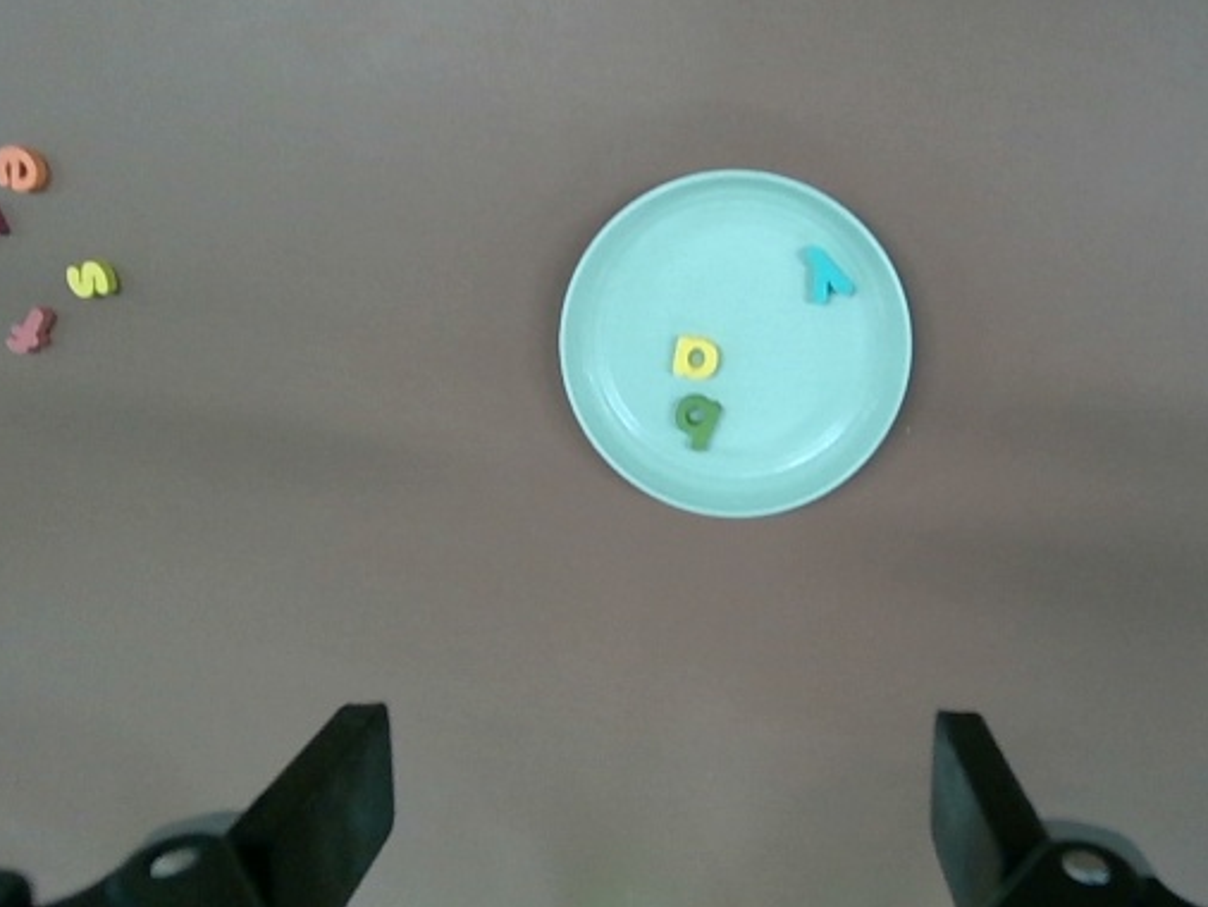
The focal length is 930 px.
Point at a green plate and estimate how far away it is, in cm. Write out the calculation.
Pixel: (786, 430)
Endpoints: (559, 343), (913, 343)
Span in the image = 913 - 559 = 354 px
Real span: about 20.1 cm
Depth = focal length * real span / span in the image = 930 * 20.1 / 354 = 52.8 cm
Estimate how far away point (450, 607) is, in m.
0.60
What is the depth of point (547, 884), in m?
0.65
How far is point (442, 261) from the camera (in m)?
0.55
